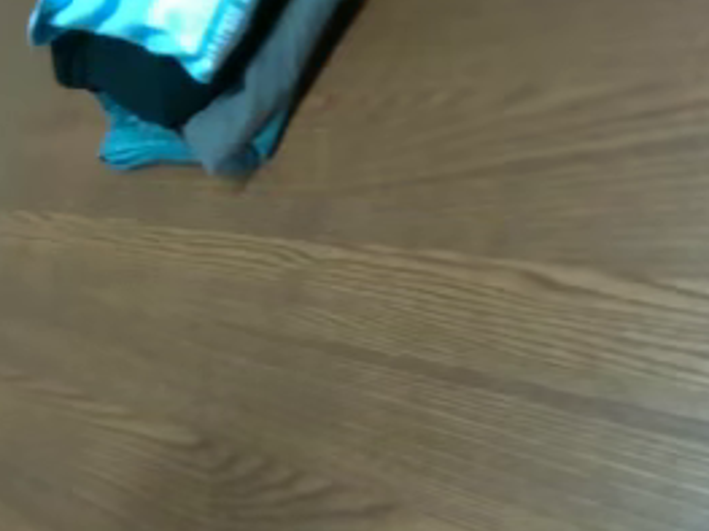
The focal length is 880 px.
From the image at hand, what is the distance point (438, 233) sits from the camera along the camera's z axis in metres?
0.586

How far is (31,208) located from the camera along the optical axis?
933mm

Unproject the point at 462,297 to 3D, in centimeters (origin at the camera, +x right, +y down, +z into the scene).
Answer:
(6.7, 2.1, 55.5)

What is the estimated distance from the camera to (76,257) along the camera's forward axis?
84.5 cm

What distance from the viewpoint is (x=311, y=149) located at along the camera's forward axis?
69.3 cm

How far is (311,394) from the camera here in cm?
60.2

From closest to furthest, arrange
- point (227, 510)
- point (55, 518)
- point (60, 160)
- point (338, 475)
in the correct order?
point (338, 475)
point (227, 510)
point (55, 518)
point (60, 160)

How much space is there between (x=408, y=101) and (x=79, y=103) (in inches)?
17.88

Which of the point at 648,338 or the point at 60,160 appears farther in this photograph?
the point at 60,160

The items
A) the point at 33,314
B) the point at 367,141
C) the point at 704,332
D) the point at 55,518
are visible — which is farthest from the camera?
the point at 33,314

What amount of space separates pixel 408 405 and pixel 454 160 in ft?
0.557

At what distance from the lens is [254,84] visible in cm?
68.4

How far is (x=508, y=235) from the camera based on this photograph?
553 mm

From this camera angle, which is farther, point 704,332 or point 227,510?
point 227,510

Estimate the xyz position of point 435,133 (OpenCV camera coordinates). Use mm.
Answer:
(56, -91, 619)

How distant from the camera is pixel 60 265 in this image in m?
0.860

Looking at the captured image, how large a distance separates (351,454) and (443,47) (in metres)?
0.297

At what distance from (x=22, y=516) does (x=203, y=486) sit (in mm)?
230

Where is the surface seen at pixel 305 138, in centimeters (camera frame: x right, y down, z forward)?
(-3.9, -9.9, 70.1)

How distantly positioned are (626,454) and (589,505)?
0.110ft

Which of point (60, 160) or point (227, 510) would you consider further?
point (60, 160)

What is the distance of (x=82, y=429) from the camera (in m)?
0.748

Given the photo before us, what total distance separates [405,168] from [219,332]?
19.5cm
